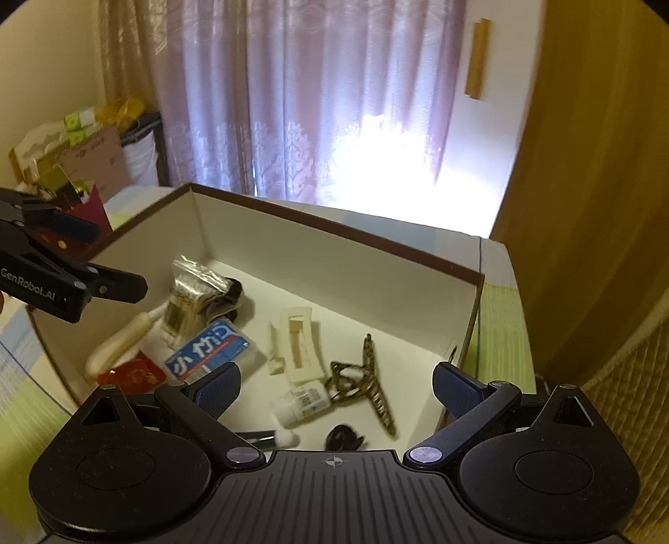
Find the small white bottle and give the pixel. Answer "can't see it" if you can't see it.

(x=301, y=402)

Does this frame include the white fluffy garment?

no

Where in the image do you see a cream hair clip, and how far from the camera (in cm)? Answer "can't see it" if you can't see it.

(x=297, y=347), 28.6 cm

